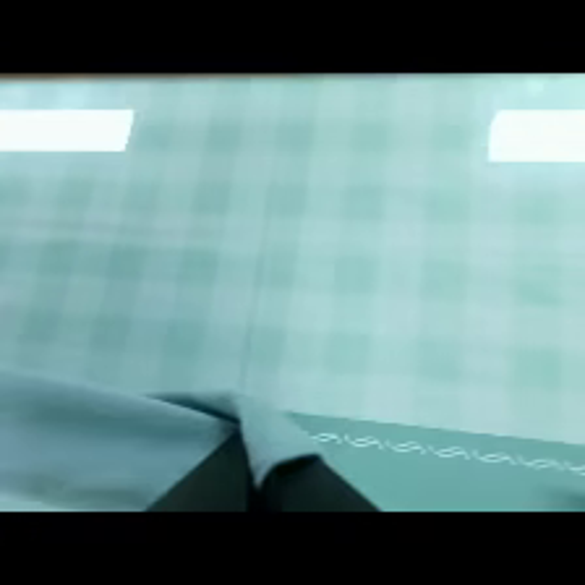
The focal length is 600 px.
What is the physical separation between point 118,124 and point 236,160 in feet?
0.49

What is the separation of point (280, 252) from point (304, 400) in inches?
6.18

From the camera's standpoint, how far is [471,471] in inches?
19.46

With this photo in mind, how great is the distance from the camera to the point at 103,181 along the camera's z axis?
67.4 cm

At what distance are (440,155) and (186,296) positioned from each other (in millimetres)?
295

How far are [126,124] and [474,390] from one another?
47.5 centimetres

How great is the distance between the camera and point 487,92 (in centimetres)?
61.7

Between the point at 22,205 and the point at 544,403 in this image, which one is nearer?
the point at 544,403

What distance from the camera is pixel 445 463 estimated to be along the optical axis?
50.0 centimetres

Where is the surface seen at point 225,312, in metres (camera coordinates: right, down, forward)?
(-0.028, -0.013, 0.592)

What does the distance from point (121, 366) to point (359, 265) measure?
25.4cm

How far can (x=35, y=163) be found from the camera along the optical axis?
2.291 feet

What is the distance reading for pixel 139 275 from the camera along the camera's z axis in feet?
2.05

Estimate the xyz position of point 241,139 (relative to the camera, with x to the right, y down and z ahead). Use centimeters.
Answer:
(-1.4, -20.4, 65.7)

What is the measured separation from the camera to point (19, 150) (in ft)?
2.32

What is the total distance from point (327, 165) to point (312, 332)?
189 mm

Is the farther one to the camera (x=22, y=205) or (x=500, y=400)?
(x=22, y=205)

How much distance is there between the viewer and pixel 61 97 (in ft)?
2.36

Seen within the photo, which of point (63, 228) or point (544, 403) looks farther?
point (63, 228)

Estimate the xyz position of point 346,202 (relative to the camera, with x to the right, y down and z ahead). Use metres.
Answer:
(0.094, -0.126, 0.613)

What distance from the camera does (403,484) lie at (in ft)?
1.65
